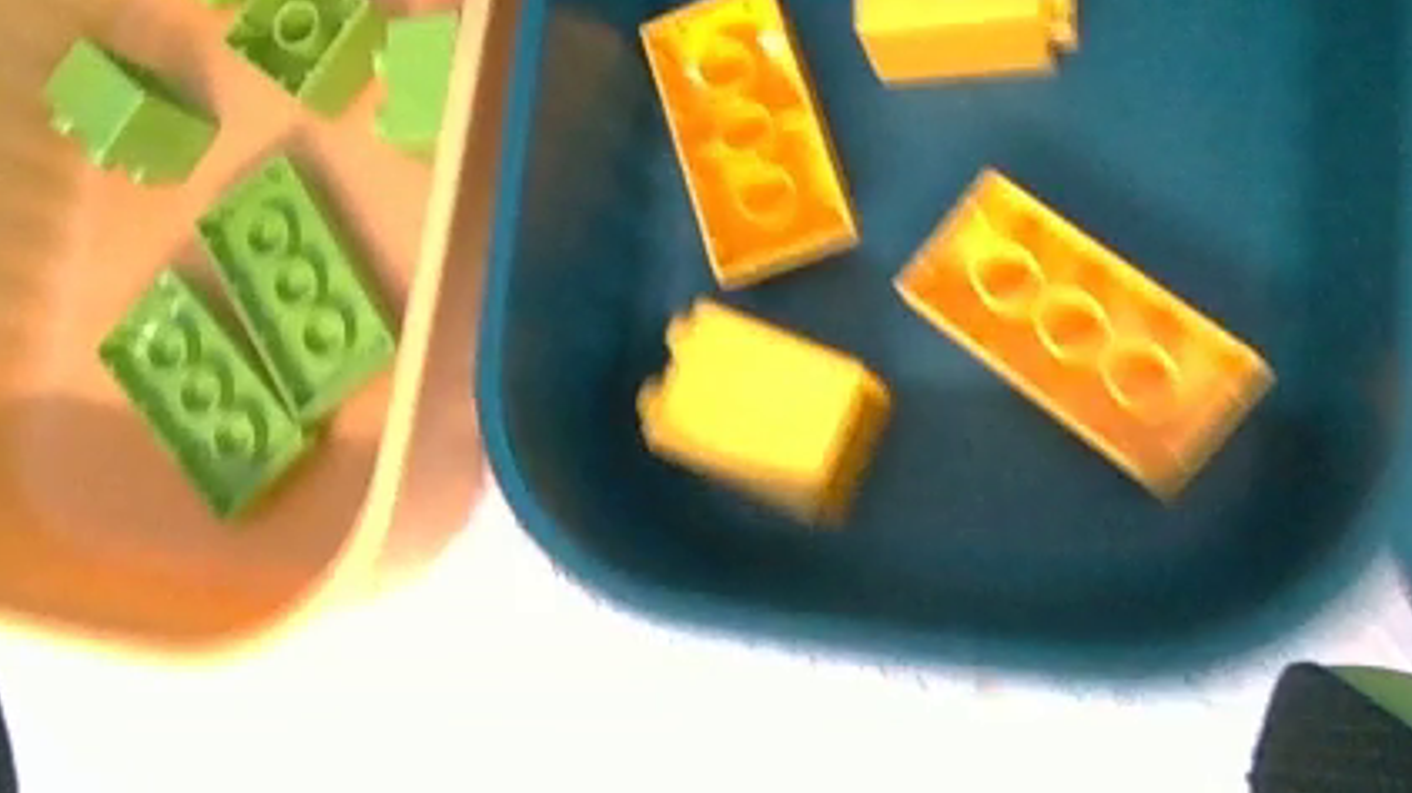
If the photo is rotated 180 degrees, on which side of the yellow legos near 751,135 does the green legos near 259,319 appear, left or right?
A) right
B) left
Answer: A) right
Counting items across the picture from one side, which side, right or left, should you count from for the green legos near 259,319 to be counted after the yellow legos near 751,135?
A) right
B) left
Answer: A) right
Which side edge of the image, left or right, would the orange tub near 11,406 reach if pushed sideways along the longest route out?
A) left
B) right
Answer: B) right
